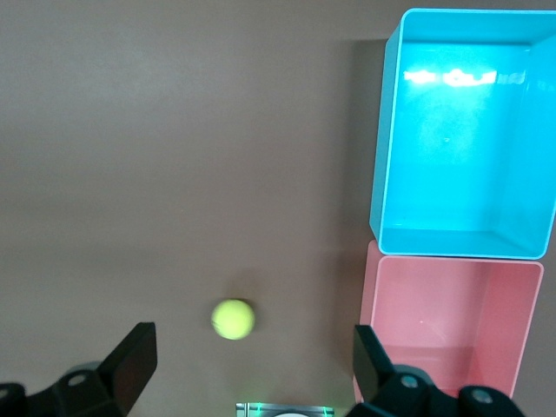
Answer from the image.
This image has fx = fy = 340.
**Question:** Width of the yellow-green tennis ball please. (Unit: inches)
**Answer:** I'd put it at 3 inches.

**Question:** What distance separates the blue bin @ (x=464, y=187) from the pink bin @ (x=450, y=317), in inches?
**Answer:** ~10 inches

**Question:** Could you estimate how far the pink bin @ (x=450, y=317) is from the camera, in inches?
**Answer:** Depth: 24 inches.

